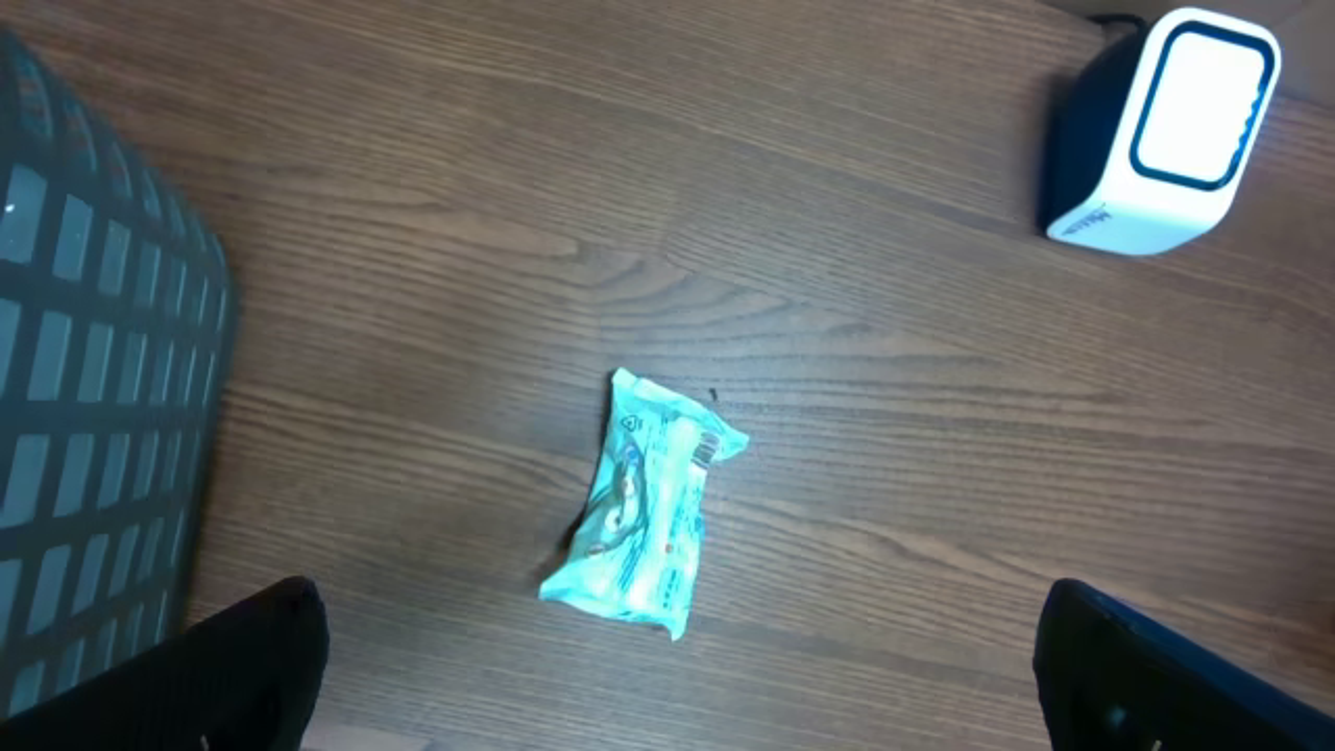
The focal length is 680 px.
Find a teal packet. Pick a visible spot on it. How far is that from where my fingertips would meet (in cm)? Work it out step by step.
Where the fingertips would meet: at (665, 617), depth ≈ 9.5 cm
Teal packet: at (622, 580), depth ≈ 34.8 cm
Ahead = object depth - fingertip depth = 34.8 - 9.5 = 25.3 cm
Right of the fingertips ≈ -2.5 cm
Down from the fingertips ≈ 7.0 cm
Distance = √(ahead² + right² + down²) = √(25.3² + (-2.5)² + 7.0²) = 26.4 cm
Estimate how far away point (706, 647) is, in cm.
38.5
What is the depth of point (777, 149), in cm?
41.9
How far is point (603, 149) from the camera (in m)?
0.399
